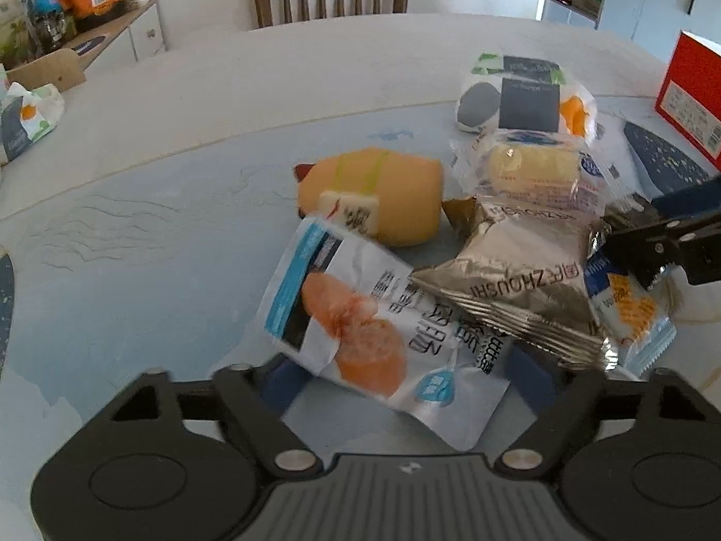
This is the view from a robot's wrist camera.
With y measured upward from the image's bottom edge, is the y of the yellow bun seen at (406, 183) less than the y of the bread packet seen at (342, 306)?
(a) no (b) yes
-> a
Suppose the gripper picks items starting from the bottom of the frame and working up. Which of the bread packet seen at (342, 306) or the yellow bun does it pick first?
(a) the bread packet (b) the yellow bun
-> a
